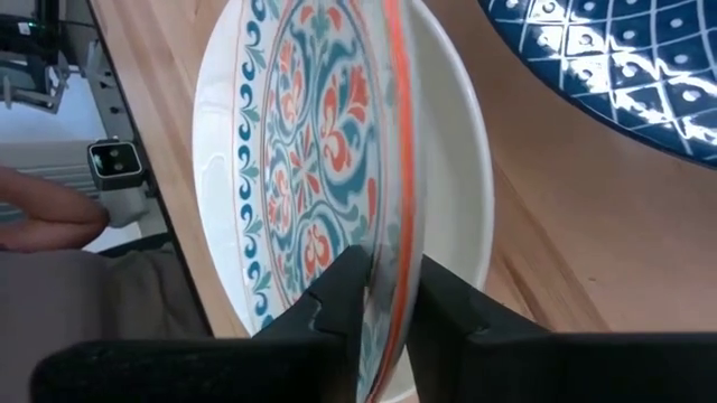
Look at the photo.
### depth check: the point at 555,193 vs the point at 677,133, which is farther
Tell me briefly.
The point at 555,193, by depth.

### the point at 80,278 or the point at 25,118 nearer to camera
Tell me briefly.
The point at 80,278 is in front.

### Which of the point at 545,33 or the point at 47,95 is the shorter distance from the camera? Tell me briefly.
The point at 545,33 is closer to the camera.

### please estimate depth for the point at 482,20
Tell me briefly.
Around 134mm.

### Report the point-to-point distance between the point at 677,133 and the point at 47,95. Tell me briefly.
I'd say 3872mm.

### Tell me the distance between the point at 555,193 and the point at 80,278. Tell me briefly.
Estimated: 762mm.

